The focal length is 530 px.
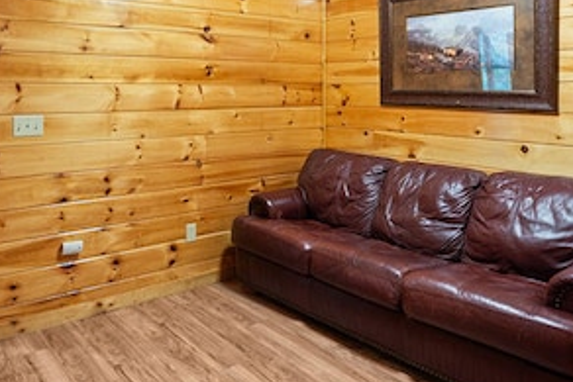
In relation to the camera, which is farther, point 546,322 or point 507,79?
point 507,79

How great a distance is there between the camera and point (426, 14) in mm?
3316

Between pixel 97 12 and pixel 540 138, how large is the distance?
2.58 meters

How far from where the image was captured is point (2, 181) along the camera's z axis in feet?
8.78

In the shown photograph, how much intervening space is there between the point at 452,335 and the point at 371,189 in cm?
110

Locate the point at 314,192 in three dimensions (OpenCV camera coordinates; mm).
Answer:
(171, -12, 3580)

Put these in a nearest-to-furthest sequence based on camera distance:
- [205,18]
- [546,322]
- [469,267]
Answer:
[546,322] → [469,267] → [205,18]

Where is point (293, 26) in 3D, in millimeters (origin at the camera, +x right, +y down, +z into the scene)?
(43, -1247, 3816)

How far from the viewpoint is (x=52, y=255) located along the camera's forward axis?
115 inches

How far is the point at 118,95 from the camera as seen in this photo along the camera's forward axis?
3.01m

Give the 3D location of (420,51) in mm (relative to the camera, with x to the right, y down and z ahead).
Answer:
(855, -918, 3395)

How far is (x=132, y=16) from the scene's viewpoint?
2.99 m

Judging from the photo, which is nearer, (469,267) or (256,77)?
(469,267)

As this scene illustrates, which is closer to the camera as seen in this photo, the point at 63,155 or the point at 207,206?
the point at 63,155

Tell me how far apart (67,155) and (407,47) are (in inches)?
88.4

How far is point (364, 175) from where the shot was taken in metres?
3.40

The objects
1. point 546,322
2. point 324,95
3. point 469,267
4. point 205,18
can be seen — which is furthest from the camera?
point 324,95

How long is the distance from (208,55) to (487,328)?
2.22m

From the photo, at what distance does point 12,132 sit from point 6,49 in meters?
0.44

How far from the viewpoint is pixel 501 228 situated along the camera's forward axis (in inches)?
109

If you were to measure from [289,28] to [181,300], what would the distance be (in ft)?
6.72

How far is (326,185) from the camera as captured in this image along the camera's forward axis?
3529 millimetres

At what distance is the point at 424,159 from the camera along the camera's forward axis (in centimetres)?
352
